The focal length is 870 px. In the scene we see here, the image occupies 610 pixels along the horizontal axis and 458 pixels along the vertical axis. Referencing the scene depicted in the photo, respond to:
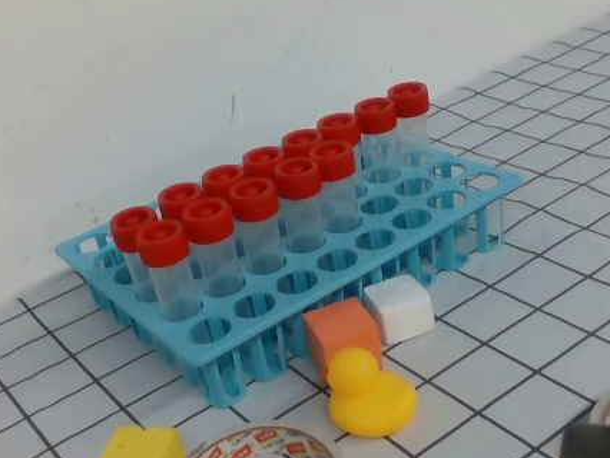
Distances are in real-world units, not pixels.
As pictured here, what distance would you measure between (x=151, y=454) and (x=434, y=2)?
54.2 cm

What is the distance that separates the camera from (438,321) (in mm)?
560

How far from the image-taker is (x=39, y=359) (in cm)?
58.5

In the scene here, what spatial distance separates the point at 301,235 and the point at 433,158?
14.3cm

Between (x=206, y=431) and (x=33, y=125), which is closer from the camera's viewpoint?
(x=206, y=431)

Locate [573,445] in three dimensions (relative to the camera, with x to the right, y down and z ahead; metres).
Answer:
(0.033, 0.027, 0.109)

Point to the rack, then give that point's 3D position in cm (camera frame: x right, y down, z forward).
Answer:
(461,192), at (10.8, -2.5, 60.5)

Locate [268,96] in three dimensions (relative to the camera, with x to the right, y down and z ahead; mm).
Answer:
(-31, -111, 733)

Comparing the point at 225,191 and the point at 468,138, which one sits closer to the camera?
the point at 225,191

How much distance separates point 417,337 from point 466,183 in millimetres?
142

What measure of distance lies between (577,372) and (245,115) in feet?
1.156

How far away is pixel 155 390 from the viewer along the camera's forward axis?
0.537m

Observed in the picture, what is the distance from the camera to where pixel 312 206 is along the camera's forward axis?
546 millimetres

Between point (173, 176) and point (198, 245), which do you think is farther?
point (173, 176)

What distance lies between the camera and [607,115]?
2.651 feet

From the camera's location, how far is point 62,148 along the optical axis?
63.2 centimetres

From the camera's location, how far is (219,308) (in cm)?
51.0

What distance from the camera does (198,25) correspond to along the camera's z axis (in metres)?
0.669
